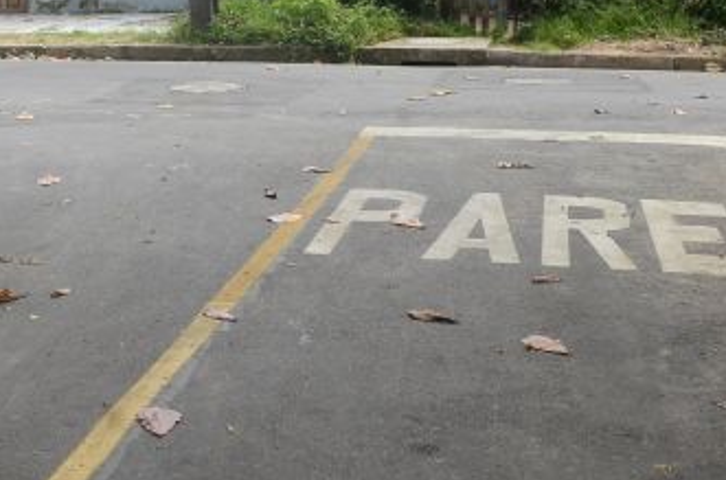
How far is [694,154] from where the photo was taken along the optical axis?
33.3 feet

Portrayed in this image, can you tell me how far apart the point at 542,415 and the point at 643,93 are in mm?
9377

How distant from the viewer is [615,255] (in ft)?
23.5

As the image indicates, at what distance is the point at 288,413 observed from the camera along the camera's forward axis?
16.1 ft

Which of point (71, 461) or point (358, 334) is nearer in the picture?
point (71, 461)

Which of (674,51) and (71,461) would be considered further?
(674,51)

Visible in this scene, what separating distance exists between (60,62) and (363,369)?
523 inches

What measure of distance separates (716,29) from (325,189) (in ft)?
37.5

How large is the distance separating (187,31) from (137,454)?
15391 millimetres

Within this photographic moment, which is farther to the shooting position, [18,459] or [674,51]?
[674,51]

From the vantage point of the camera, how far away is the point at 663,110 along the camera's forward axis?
12422 mm

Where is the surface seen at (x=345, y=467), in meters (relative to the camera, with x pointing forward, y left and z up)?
(4.44, 0.06, -0.72)

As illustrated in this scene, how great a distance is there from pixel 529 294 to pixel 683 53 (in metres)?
11.8

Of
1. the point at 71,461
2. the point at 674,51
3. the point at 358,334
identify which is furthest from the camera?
the point at 674,51

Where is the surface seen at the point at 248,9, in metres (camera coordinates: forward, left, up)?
(19.16, 1.59, 3.21)

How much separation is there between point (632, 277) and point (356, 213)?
1860mm

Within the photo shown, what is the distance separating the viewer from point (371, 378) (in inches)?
208

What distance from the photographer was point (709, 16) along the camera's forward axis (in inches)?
740

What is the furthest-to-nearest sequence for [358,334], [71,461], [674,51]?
[674,51] > [358,334] > [71,461]

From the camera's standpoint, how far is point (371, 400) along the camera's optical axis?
16.6 ft

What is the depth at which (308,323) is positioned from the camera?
5.94 m

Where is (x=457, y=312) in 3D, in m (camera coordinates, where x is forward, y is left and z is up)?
(6.12, -0.41, -0.32)

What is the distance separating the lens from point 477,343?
5.71 meters
